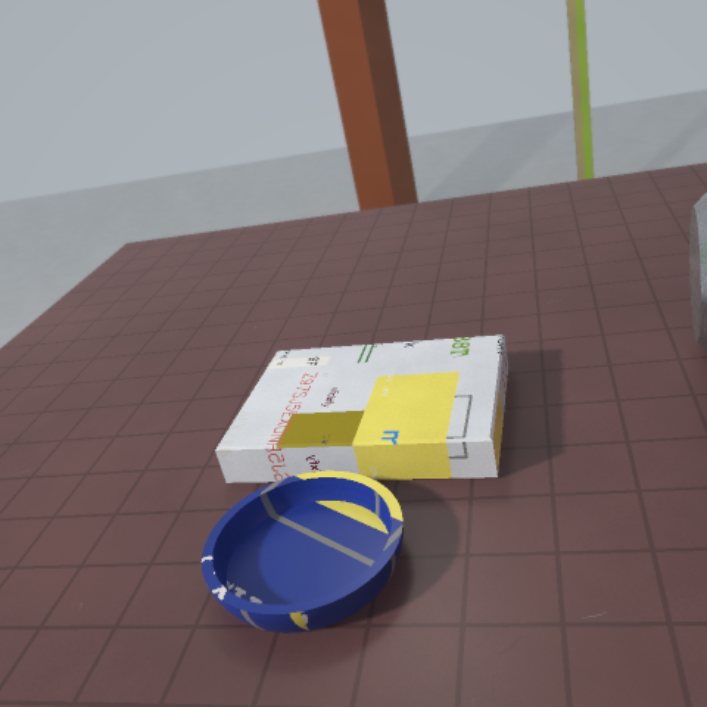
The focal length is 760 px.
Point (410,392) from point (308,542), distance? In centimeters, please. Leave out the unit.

6.1

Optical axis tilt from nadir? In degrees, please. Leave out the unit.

63

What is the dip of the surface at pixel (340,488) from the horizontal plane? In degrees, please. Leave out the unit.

77

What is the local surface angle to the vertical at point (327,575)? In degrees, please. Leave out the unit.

90

